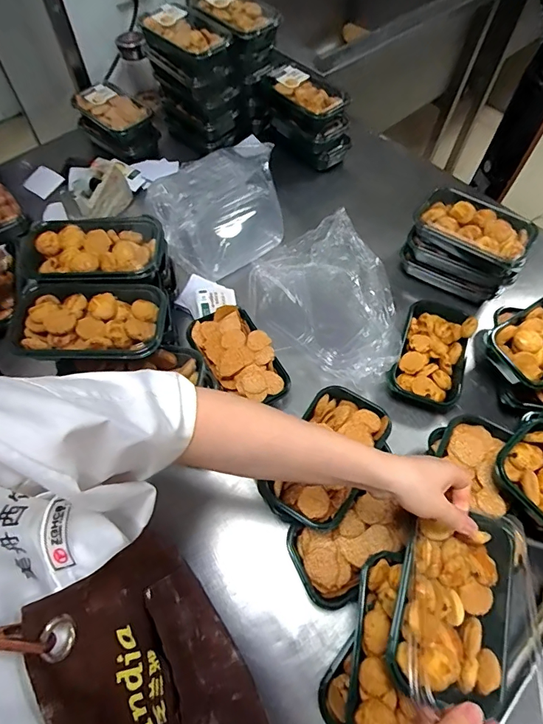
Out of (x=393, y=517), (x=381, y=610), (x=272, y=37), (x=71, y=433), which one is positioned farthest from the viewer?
(x=272, y=37)

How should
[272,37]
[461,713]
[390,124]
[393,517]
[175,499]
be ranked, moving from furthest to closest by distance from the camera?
[390,124]
[272,37]
[175,499]
[393,517]
[461,713]

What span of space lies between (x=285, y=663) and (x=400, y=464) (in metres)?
0.317

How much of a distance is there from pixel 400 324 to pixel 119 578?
62.4cm

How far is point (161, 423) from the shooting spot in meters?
0.330

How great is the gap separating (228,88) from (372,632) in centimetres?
98.4

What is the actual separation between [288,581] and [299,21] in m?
0.974

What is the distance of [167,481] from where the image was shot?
0.649 meters

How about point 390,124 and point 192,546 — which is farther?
point 390,124

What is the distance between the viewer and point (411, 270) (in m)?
0.840

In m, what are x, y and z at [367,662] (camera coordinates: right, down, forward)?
(0.106, 0.331, 0.475)

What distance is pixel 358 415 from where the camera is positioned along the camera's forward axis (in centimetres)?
60.0

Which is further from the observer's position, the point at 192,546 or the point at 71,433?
the point at 192,546

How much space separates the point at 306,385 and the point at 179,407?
41.0 cm

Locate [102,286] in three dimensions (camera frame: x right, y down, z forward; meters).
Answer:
(-0.231, -0.103, 0.589)

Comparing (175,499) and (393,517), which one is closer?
(393,517)

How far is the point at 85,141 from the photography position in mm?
977

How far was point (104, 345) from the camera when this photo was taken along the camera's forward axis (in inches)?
21.57

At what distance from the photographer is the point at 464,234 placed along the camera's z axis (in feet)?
2.355

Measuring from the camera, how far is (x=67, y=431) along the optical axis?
25.7 cm

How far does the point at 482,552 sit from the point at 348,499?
0.517 feet

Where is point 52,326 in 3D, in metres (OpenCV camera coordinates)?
(-0.280, -0.045, 0.551)

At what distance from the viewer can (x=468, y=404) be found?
713 millimetres
